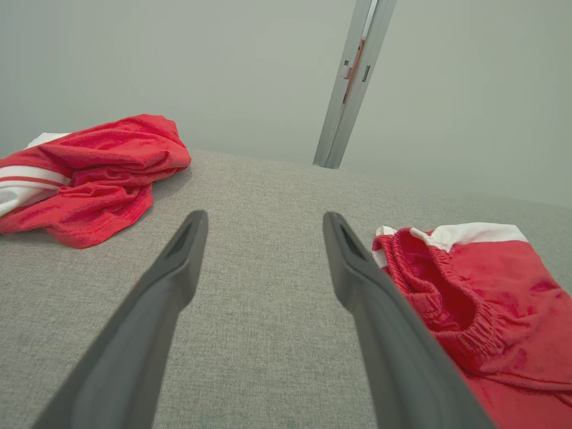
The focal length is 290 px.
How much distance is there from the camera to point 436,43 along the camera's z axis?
0.646m

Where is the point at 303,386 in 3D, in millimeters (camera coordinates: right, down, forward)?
(11, 109, 188)

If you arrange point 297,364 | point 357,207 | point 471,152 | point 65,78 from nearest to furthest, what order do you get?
point 297,364 < point 357,207 < point 65,78 < point 471,152

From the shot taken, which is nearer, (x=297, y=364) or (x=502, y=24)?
(x=297, y=364)

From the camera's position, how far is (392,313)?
0.230ft

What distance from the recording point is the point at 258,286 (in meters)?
0.237

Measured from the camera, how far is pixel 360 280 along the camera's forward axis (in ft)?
0.261

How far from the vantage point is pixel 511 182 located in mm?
860

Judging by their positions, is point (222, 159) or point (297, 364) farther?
point (222, 159)

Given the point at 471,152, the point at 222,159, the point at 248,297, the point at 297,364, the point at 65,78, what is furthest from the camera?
the point at 471,152

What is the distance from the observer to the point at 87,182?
25.4cm

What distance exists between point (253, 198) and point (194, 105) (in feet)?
1.502

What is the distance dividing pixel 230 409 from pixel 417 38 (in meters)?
0.752

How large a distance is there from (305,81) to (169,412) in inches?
26.45

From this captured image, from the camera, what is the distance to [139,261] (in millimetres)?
231

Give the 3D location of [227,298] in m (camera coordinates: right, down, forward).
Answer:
(-0.045, 0.064, 0.223)

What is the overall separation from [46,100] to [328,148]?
2.368 ft

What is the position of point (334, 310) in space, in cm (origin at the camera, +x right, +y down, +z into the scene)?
(3.8, 7.5, 23.6)

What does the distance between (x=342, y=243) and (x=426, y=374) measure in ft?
0.130

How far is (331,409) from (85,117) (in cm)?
81.0

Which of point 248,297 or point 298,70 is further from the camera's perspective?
point 298,70

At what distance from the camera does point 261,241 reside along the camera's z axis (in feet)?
0.923

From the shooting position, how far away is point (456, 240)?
0.867 feet
